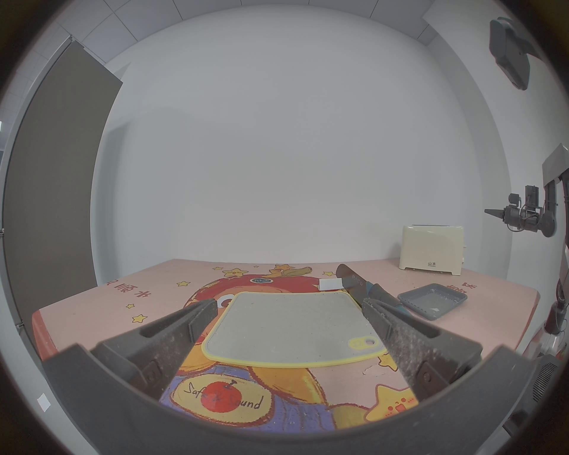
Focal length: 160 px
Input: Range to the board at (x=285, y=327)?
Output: ~220 mm.
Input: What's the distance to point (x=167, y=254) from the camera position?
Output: ~598 mm.
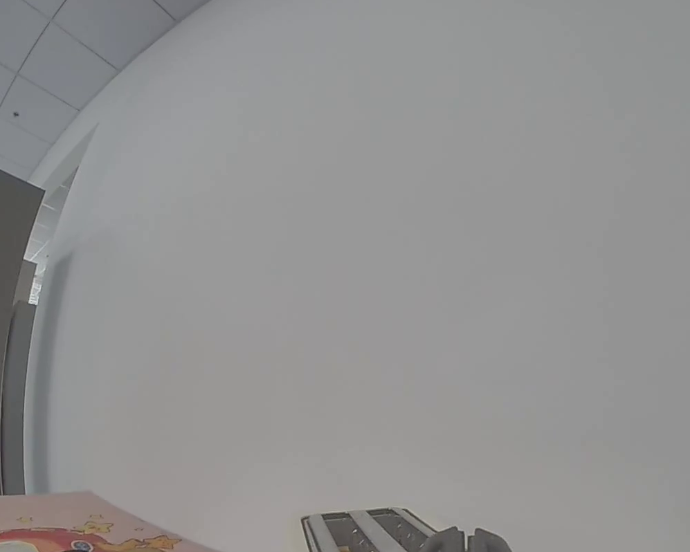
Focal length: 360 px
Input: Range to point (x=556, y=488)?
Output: ~297 mm.
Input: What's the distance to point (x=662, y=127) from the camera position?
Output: ~371 mm.
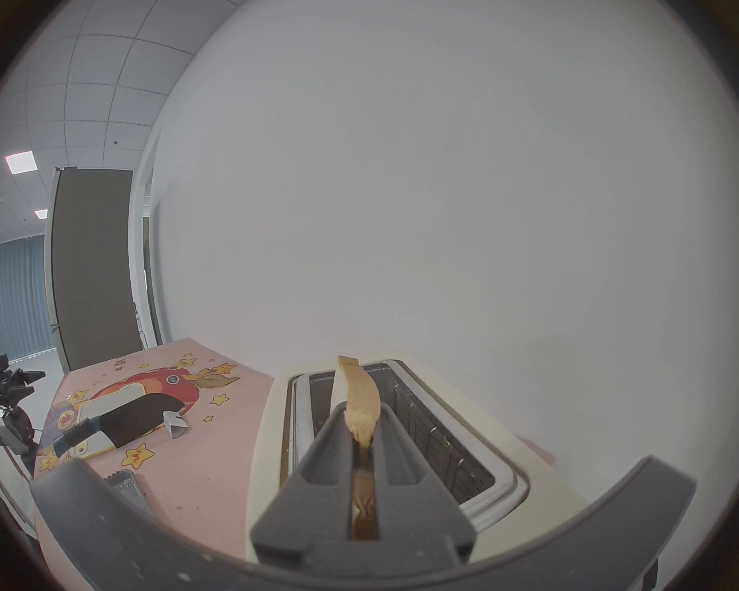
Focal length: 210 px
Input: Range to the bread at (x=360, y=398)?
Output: ~81 mm.
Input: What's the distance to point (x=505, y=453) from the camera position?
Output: ~72 mm.
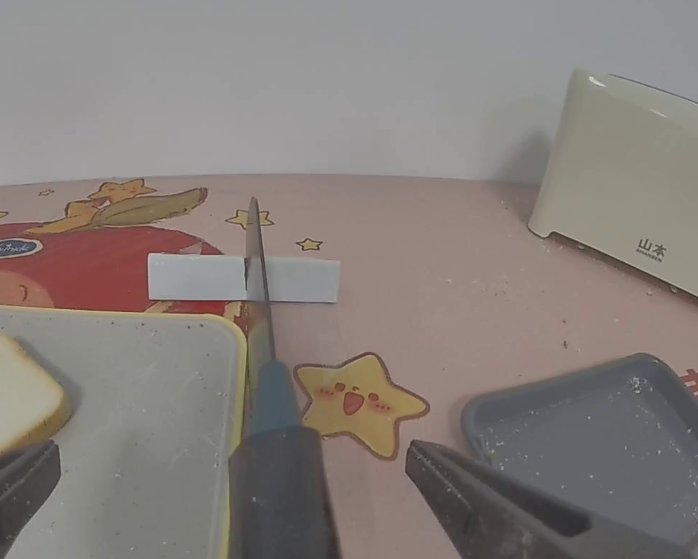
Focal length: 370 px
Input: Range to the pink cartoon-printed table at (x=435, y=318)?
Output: ~233 mm.
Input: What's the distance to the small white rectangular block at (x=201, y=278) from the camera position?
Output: ~206 mm.
